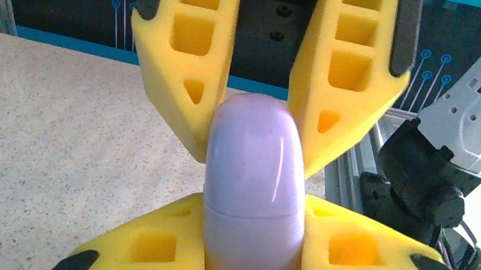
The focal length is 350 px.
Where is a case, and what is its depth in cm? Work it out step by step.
Position in the image: (252, 187)
Opposite edges: (203, 197), (305, 197)
Apparent span = 305 − 203 = 102 px
Actual span ≈ 1.9 cm
Depth = focal length × actual span / apparent span = 350 × 1.9 / 102 = 6.5 cm
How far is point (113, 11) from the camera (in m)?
0.684
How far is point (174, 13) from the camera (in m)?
0.088
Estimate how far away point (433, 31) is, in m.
0.596
